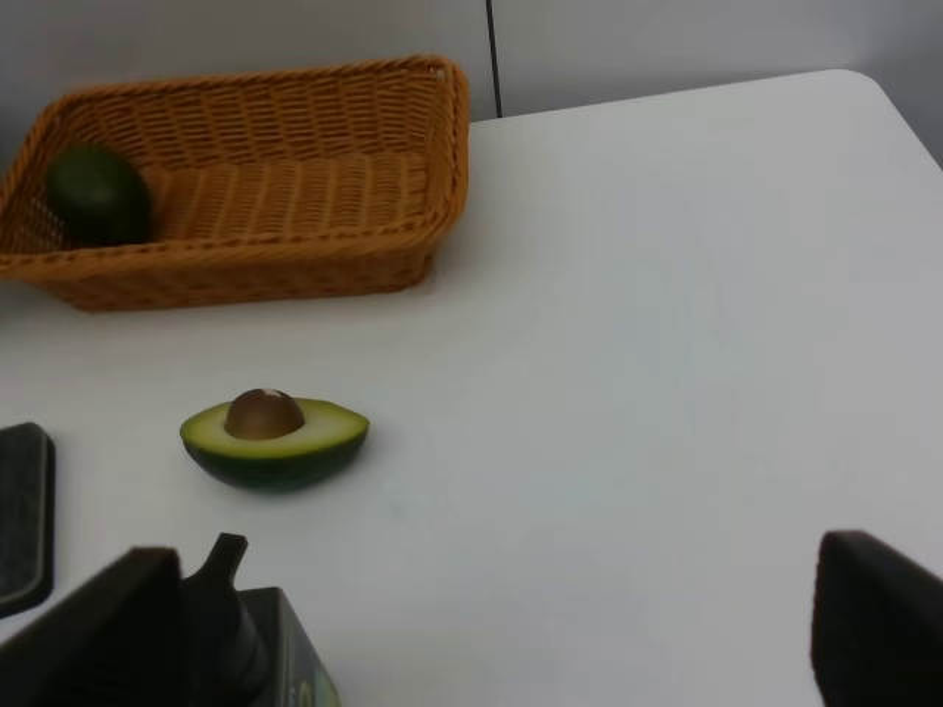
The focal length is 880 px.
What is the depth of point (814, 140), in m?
0.614
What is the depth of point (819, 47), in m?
0.661
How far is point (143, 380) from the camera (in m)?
0.527
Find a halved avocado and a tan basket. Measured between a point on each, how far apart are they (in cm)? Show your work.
Halved avocado: pixel (316, 449), depth ≈ 43.3 cm
Tan basket: pixel (316, 183), depth ≈ 63.3 cm
Offset in the image plane ≈ 17.3 cm
Depth offset = 63.3 − 43.3 = 20.0 cm
Straight-line distance = √(offset in the image plane² + depth offset²) = √(17.3² + 20.0²) = 26.4 cm
